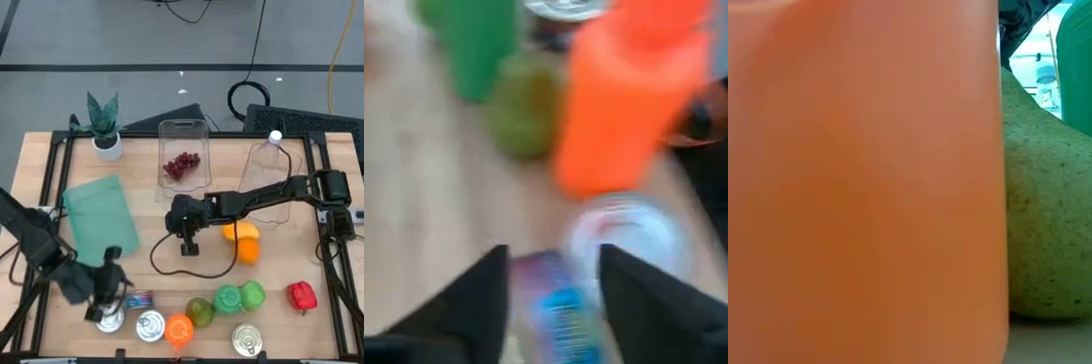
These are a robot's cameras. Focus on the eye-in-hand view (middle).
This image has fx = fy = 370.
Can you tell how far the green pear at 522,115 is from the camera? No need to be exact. 264 millimetres.
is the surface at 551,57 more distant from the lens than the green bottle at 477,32 Yes.
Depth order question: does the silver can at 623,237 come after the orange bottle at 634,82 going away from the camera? Yes.
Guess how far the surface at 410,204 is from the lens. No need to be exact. 285 millimetres.
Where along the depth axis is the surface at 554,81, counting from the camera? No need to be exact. 266 millimetres.
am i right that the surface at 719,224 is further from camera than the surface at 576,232 Yes.
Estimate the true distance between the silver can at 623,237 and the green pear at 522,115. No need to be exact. 111 millimetres.
